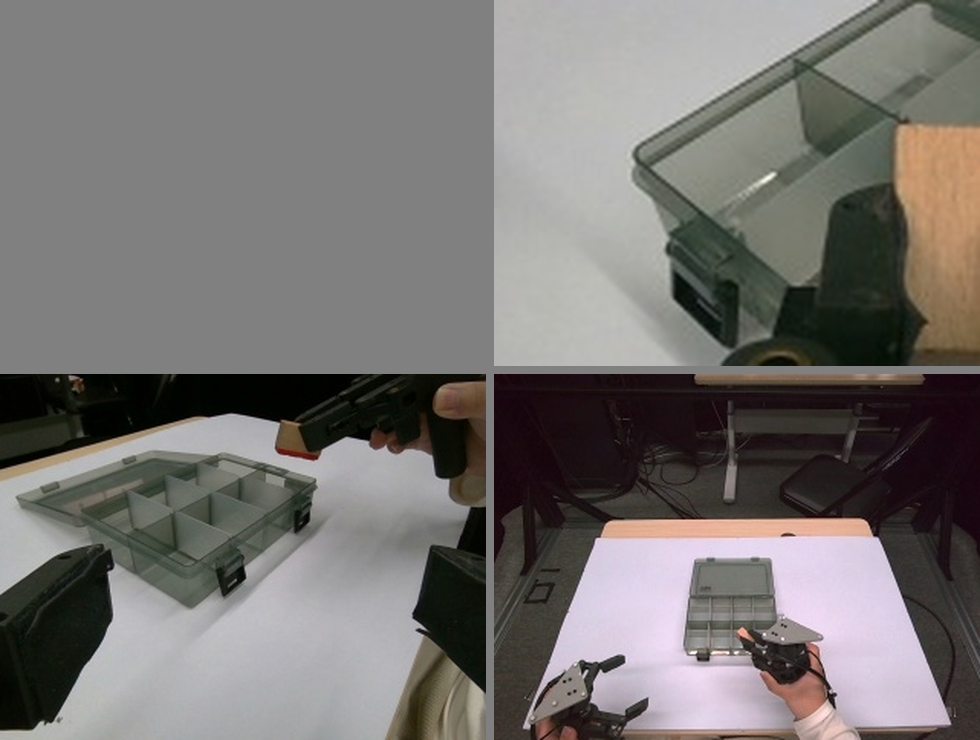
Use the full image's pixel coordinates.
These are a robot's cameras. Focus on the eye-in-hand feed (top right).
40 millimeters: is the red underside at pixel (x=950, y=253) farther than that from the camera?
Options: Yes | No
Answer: Yes
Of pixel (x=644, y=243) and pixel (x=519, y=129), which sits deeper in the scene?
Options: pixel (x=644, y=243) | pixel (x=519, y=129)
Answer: pixel (x=519, y=129)
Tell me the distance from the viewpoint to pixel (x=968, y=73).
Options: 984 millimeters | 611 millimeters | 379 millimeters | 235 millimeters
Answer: 235 millimeters
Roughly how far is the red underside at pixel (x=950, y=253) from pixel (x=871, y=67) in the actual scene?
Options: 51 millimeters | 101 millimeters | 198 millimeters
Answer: 198 millimeters
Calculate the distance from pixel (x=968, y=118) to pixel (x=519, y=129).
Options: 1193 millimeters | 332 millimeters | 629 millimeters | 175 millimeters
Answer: 175 millimeters
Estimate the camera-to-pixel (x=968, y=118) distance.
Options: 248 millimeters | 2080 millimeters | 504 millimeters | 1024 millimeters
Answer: 248 millimeters
